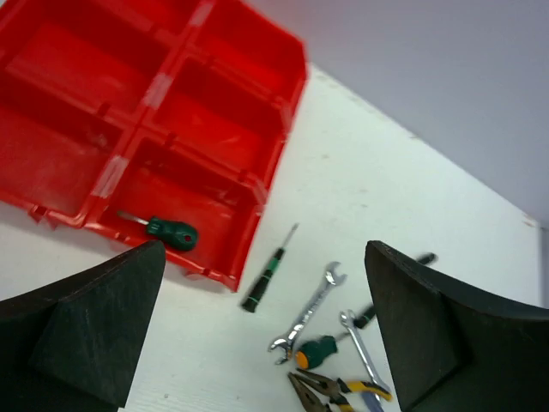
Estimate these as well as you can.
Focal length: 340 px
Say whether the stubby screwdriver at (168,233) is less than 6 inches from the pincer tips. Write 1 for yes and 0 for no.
0
